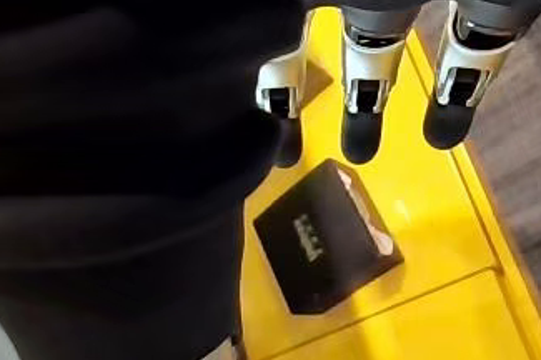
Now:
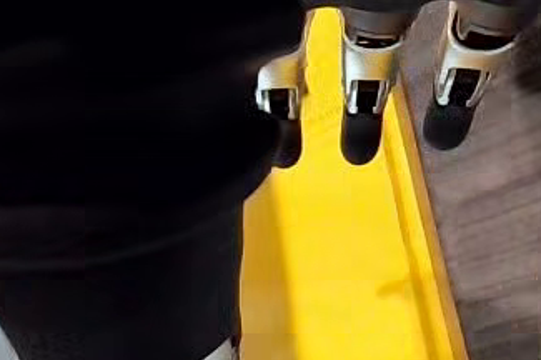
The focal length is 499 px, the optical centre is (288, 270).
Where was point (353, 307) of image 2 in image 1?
out of view
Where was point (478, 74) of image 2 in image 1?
on the gripper
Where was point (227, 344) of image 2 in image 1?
on the gripper
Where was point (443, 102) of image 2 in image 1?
on the gripper
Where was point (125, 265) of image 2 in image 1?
on the gripper
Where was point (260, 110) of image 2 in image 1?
on the gripper
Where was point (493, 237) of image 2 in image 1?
out of view
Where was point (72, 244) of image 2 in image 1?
on the gripper
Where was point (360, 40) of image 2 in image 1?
on the gripper
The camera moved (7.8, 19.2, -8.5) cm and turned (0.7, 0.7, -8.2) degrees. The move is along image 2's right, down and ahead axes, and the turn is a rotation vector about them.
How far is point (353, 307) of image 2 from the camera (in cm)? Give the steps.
In image 1: out of view, so can't triangulate
Depth ~ 46.6 cm
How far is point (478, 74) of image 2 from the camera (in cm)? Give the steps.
In image 1: it moves with the camera, so can't triangulate
Depth ~ 14.4 cm
